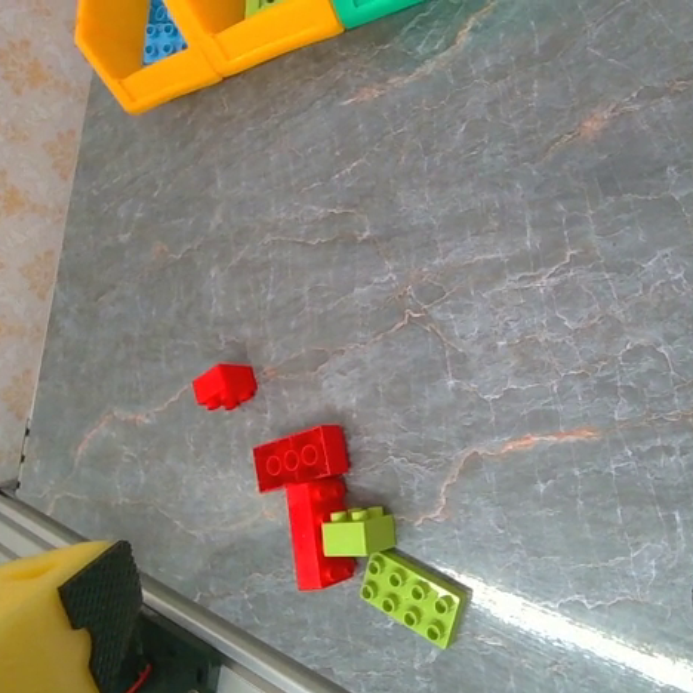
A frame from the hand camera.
In this image, the small lime lego seen at (359, 530) sits on the gripper's left.
In this image, the small red lego seen at (225, 385) sits on the gripper's left.
To be level with the small lime lego seen at (359, 530), the gripper must still advance 18.5 centimetres.
The small red lego seen at (225, 385) lies ahead of the gripper tips, along the gripper axis, by 28.6 centimetres.
From the fingertips, the distance to the lime plate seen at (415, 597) comes to 26.1 centimetres.
